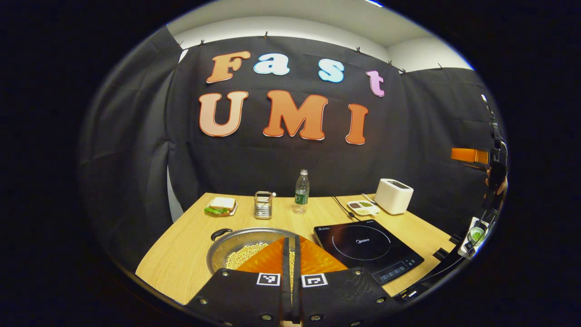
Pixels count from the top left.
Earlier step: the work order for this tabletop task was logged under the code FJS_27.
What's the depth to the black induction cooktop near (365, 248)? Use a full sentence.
The camera is 33.5 centimetres from the black induction cooktop near (365, 248).
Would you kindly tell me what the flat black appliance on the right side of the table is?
An induction cooktop
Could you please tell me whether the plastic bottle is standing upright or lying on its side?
The bottle is standing upright.
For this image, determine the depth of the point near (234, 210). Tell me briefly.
I'd estimate 61.3 centimetres.
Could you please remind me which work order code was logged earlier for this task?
The work order code logged earlier was FJS_27.
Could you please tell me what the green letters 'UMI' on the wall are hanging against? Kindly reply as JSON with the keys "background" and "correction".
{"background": "black cloth", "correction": "The letters 'UMI' are orange and pinkish, not green."}
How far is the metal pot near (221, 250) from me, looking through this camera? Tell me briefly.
The camera is 29.2 centimetres from the metal pot near (221, 250).
